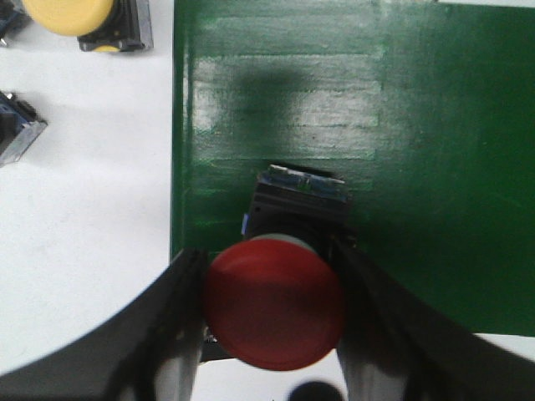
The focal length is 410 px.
Cropping away the half of the image without the yellow button at <65, 17>, which half would be kept, right or left?
Left.
Counting pixel columns from the left edge, does the red button at <273, 296> sit in a lower-numbered column than the yellow button at <65, 17>?
No.
In a depth visualization where nearer surfaces are drawn brighter, which would appear darker, the red button at <273, 296> or the yellow button at <65, 17>?
The yellow button.
